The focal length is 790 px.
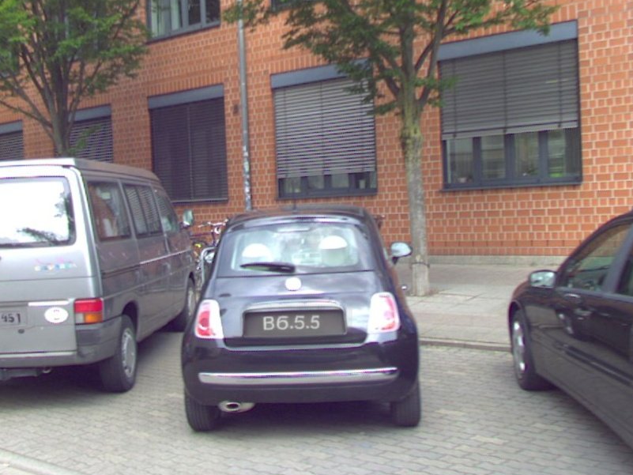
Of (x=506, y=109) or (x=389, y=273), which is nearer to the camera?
(x=389, y=273)

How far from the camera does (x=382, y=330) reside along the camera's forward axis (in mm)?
5097

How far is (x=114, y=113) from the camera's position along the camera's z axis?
1873 centimetres

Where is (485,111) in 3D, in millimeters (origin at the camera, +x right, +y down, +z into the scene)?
(2831, -2104, 13877)

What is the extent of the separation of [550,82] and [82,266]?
9.58 metres

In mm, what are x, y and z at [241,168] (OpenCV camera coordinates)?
(-1613, -1420, 16698)

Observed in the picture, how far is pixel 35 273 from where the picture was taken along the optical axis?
5.79 metres

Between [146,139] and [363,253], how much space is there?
1397 cm

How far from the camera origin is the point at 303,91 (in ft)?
51.9

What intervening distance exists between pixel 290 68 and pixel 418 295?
11419 mm

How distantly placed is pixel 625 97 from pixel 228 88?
25.6 ft

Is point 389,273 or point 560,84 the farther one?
point 560,84

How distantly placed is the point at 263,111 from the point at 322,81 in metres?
1.46

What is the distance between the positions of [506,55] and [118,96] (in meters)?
9.36

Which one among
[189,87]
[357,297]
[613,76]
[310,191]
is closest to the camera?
[357,297]

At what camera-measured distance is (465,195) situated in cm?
1405

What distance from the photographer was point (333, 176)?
15.8 metres

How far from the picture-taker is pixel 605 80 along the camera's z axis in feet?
41.7

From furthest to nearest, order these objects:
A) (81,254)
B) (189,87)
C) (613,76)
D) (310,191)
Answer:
(189,87) → (310,191) → (613,76) → (81,254)

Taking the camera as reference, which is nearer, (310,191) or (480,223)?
(480,223)

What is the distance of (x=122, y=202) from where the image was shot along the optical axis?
6988mm

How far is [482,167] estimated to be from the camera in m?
14.0

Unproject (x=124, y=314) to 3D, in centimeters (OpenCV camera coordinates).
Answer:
(-161, 63, 647)
